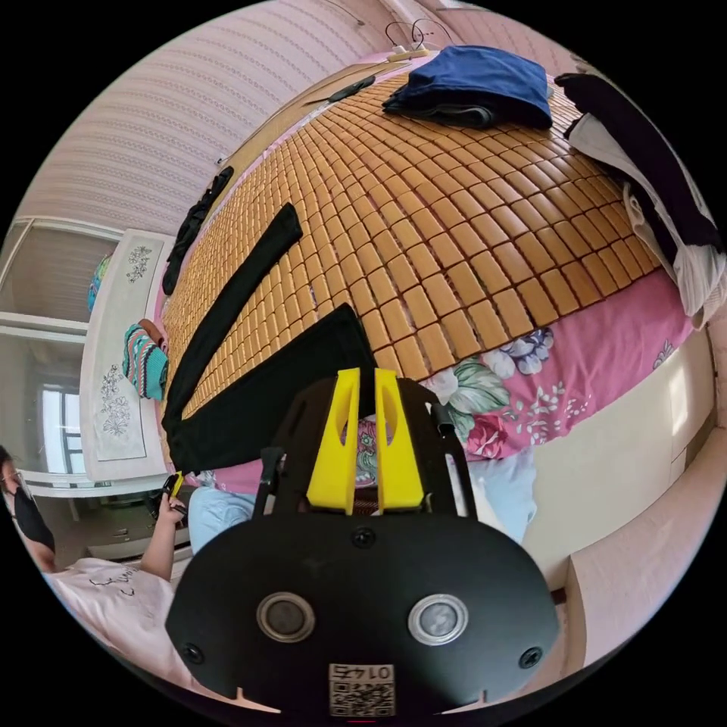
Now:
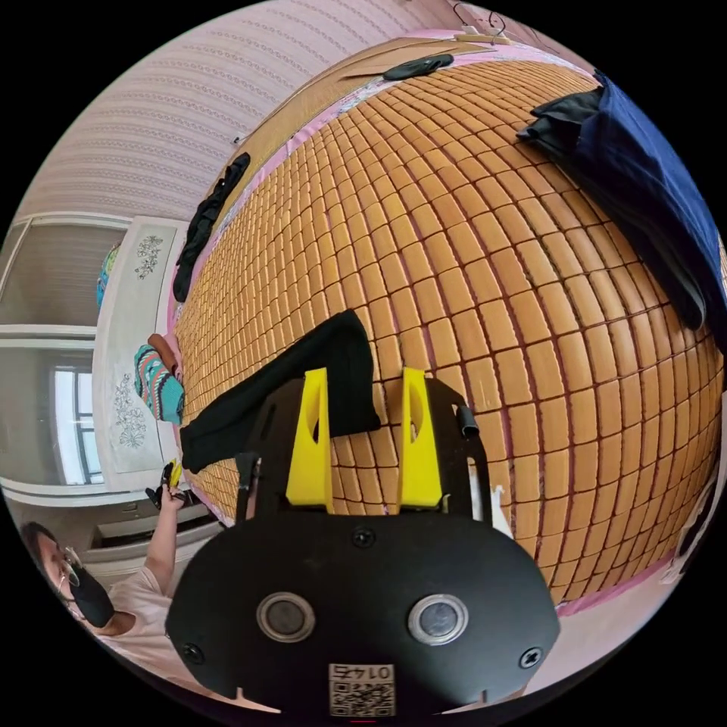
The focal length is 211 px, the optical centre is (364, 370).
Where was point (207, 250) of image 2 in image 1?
[196, 243]
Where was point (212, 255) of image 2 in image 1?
[201, 240]
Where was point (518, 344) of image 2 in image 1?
[371, 172]
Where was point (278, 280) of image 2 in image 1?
[254, 218]
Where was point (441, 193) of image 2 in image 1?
[341, 145]
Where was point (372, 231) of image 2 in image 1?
[308, 172]
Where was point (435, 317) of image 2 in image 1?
[334, 184]
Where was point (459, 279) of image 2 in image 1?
[345, 168]
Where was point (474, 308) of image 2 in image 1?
[351, 173]
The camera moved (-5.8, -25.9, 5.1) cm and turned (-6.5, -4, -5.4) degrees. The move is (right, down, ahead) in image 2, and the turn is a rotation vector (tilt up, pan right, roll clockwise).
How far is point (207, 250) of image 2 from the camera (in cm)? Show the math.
Same point in image 1: (196, 243)
Lens distortion: too large to triangulate
Estimated depth ≈ 55.5 cm
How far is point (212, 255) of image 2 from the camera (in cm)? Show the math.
Same point in image 1: (201, 240)
Lens distortion: too large to triangulate
Estimated depth ≈ 50.6 cm
